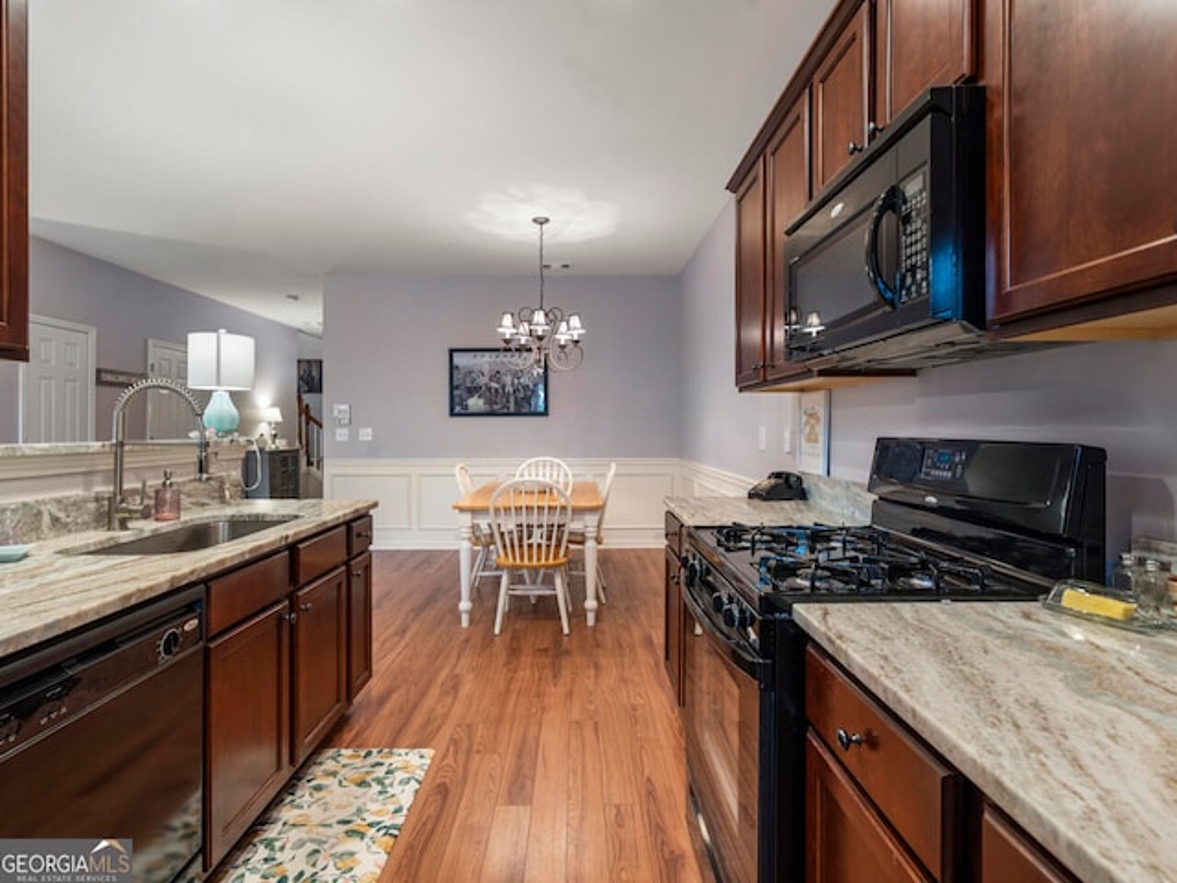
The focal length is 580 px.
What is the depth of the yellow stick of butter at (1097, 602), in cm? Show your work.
Opposite edges: (1061, 594), (1133, 614)
Physical size: about 12.3 cm
Size in the image = sqrt((1133 - 1061)^2 + (614 - 594)^2) = 75 px
Distance from the camera = focal length * physical size / size in the image = 580 * 12.3 / 75 = 95.1 cm
